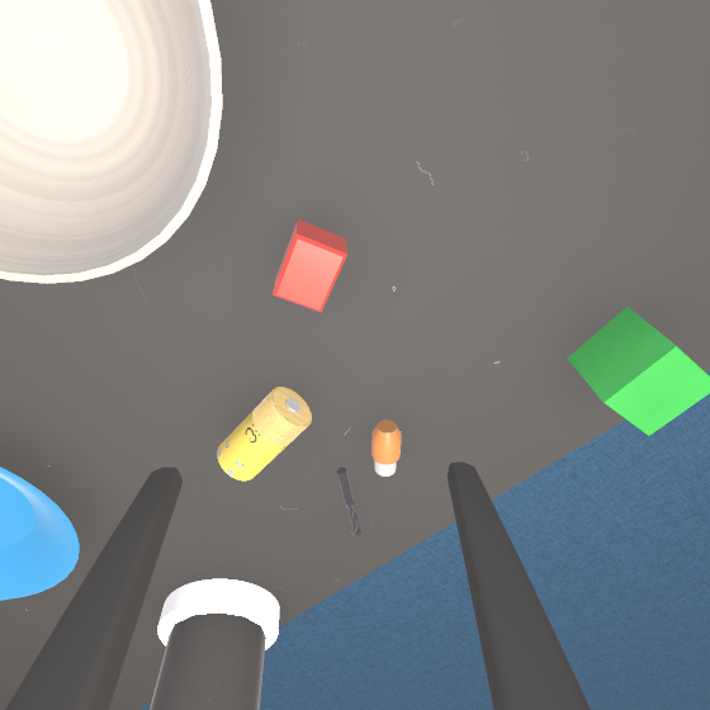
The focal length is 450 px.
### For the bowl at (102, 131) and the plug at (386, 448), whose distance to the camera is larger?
the plug

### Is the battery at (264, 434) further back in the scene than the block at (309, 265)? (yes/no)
yes

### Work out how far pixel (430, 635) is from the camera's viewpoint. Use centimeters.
222.2 cm

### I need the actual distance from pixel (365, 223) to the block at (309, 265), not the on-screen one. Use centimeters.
3.4 cm

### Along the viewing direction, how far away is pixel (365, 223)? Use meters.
0.193 m

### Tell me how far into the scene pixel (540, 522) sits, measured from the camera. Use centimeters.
176.6 cm

